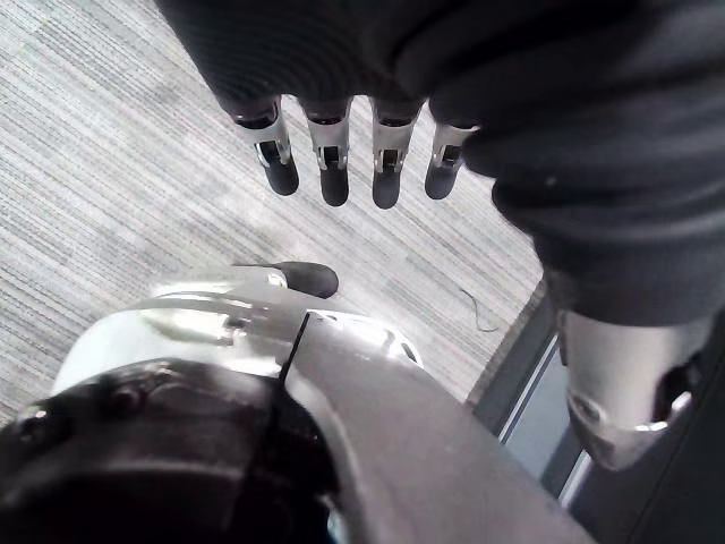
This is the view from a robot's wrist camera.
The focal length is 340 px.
How far is the spot at 207,65 from me, looking through this camera?
Answer: I'd say 3.3 inches.
please estimate depth for the spot at 502,270
Answer: 26.0 inches, roughly.
I need to know: is the spot at 71,179 over 27 inches from the camera?
Answer: no
farther from camera: the spot at 179,66 or the spot at 290,513?
Answer: The more distant is the spot at 179,66.
Compare the depth of the spot at 298,240 and the spot at 429,495; which is closer to the camera?
Answer: The spot at 429,495 is closer to the camera.
How far is the spot at 71,179 to the spot at 179,66?
Answer: Roughly 8.8 inches.
